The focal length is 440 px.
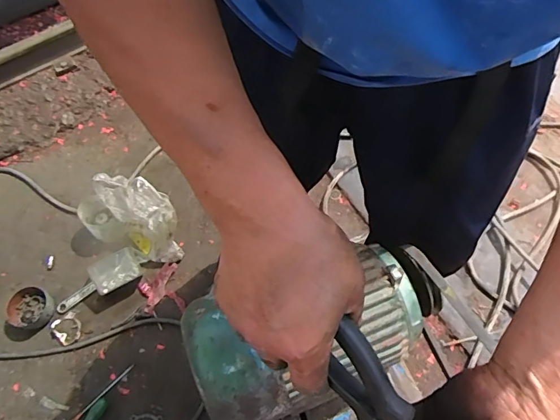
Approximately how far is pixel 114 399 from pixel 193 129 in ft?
3.51

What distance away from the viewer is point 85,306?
48.61 inches

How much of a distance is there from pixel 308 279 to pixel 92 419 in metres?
1.06

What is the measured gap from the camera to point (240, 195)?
9.37 inches

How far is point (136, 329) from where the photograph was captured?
118.6 cm

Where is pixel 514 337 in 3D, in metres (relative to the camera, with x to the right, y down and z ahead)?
(0.151, 0.082, 0.283)

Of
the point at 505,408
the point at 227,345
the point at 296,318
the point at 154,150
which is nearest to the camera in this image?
the point at 296,318

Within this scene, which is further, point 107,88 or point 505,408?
point 107,88

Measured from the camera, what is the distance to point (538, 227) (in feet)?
4.03

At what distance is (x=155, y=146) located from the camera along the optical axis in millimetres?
1461

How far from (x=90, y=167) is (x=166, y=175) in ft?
0.90

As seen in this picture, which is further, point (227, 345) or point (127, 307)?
point (127, 307)

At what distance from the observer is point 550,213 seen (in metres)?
1.24

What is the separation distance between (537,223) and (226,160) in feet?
4.11

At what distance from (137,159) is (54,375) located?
677mm

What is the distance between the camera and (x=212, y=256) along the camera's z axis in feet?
4.10

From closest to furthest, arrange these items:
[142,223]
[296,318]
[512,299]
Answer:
[296,318]
[512,299]
[142,223]

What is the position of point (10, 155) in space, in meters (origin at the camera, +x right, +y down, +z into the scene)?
(-0.931, -0.189, 1.517)

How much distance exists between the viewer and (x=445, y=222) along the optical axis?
2.070 feet

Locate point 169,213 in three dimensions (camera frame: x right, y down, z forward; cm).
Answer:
(-30.3, 1.0, 120.3)

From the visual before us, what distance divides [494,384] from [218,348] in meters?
0.30

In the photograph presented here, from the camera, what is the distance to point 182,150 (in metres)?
0.25

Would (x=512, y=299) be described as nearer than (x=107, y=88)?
Yes
